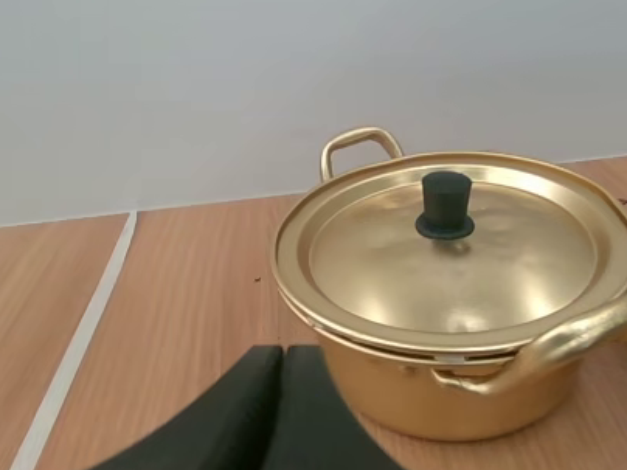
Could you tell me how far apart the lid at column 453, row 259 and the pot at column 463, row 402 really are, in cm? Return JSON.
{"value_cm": 6.0}
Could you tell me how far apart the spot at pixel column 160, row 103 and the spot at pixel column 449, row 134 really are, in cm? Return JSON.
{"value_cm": 22.4}
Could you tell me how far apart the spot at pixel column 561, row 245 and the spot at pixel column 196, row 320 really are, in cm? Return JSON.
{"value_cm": 21.8}
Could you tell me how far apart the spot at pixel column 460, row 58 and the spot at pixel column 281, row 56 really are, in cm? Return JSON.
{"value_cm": 13.3}
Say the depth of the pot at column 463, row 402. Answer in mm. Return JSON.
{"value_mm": 245}
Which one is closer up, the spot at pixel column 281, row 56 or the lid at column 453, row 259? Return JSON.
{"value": "lid at column 453, row 259"}
